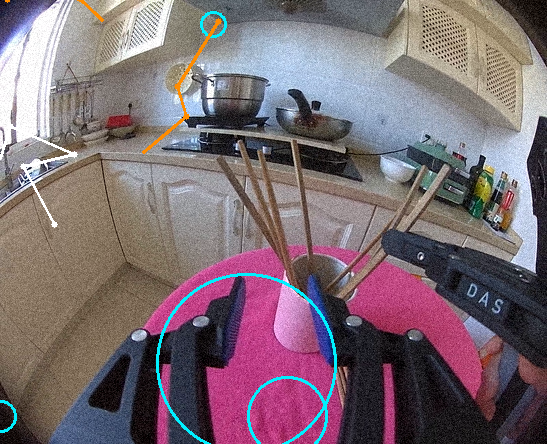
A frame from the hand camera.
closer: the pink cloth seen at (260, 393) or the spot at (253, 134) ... The pink cloth seen at (260, 393).
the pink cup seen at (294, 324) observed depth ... 21.0 cm.
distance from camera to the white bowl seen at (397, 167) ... 64.5 cm.
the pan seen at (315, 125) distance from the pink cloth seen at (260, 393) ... 72.4 cm.
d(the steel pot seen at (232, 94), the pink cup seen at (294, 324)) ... 79.3 cm.
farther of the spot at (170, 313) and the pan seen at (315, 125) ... The pan seen at (315, 125).
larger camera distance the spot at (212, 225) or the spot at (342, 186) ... The spot at (212, 225).
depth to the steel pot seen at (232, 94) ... 67.5 cm.
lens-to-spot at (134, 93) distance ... 108.0 cm.
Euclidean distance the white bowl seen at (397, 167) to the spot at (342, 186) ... 28.3 cm.
